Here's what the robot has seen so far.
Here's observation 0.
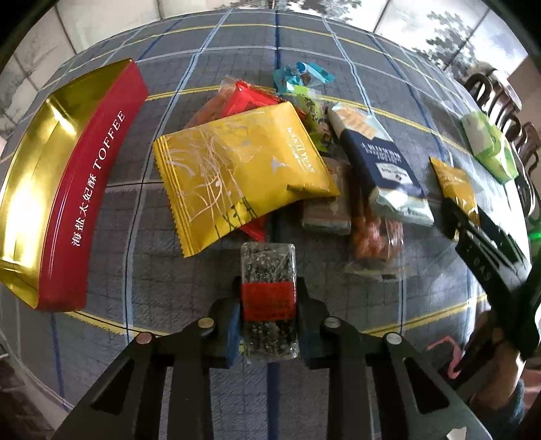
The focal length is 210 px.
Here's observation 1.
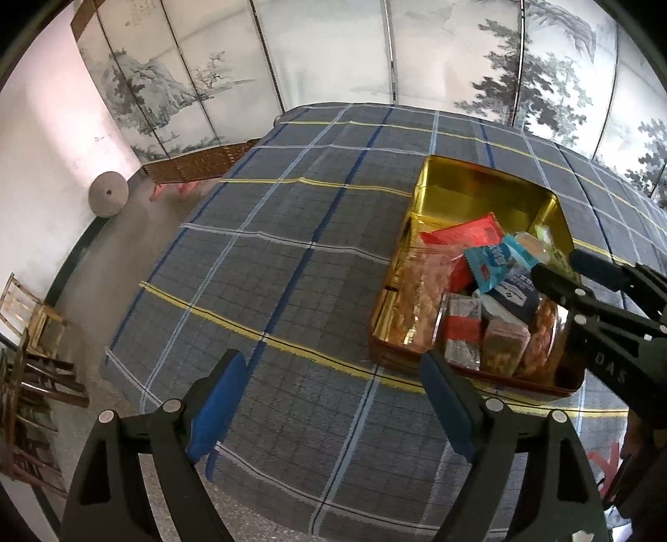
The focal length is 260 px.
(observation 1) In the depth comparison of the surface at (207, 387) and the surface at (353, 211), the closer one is the surface at (207, 387).
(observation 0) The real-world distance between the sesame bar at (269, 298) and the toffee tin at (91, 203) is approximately 150 mm.
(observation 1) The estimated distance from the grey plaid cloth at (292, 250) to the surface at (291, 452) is 196 mm.
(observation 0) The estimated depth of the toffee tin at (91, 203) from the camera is 117 mm.
